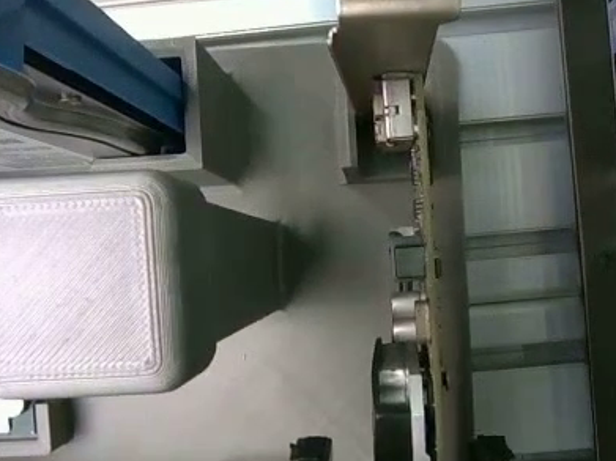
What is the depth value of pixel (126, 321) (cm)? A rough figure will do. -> Close to 8 centimeters.
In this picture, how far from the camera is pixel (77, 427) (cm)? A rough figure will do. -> 23 centimeters.
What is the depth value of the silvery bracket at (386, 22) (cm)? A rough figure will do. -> 10 centimeters.
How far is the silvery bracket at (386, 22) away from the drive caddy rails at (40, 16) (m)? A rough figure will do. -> About 0.06 meters apart.
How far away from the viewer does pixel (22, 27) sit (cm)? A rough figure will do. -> Its depth is about 11 centimeters.
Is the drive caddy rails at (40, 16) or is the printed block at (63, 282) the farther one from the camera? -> I'd go with the drive caddy rails.
